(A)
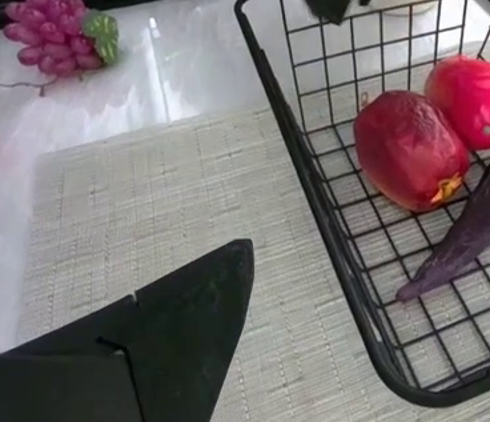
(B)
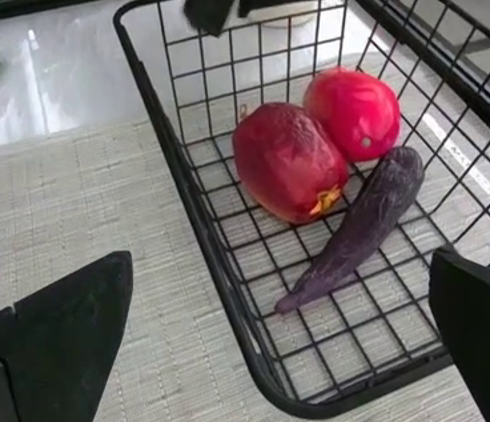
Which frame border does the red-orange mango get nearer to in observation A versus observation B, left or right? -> right
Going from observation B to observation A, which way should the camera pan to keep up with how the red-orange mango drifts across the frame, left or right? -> right
